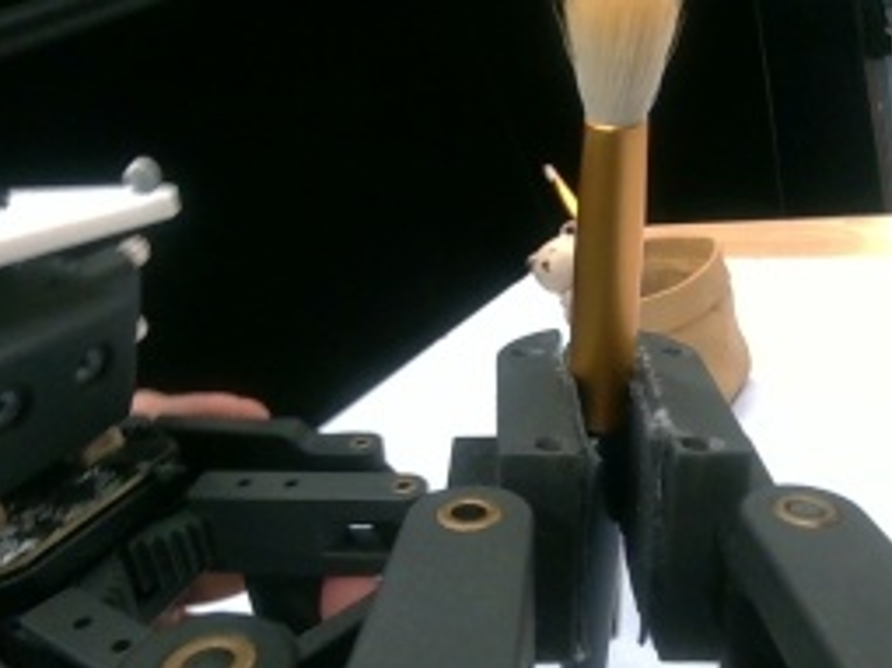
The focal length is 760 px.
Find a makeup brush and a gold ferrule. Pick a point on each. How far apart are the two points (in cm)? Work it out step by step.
Makeup brush: at (617, 89), depth ≈ 8.5 cm
Gold ferrule: at (613, 155), depth ≈ 9.0 cm
Gap across the image ≈ 0.6 cm
Depth gap = 9.0 − 8.5 = 0.5 cm
Straight-line distance = √(gap across the image² + depth gap²) = √(0.6² + 0.5²) = 0.8 cm
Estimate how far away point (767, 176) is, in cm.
140.6
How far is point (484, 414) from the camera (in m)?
0.453
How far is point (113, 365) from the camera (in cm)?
14.1
